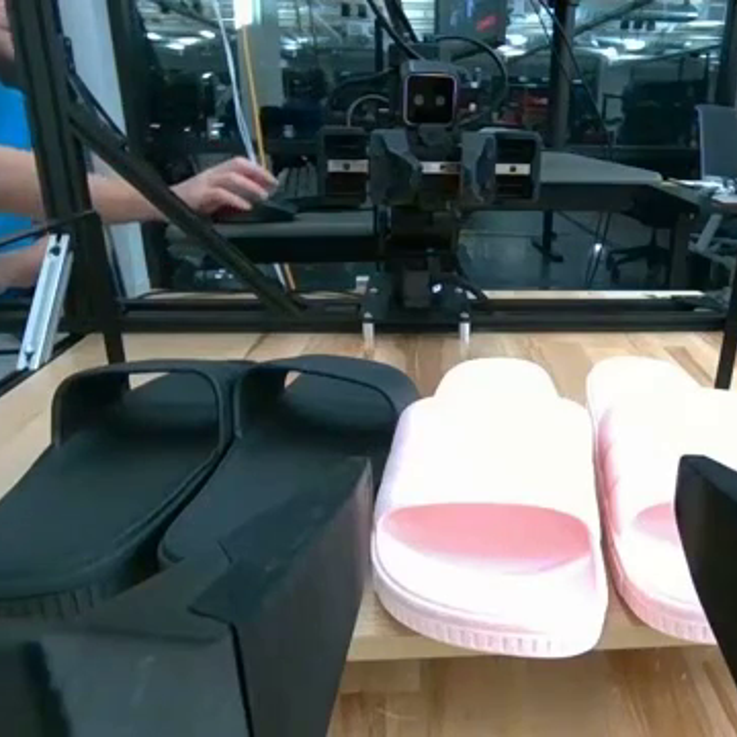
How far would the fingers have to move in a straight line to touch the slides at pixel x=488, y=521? About 15.5 cm.
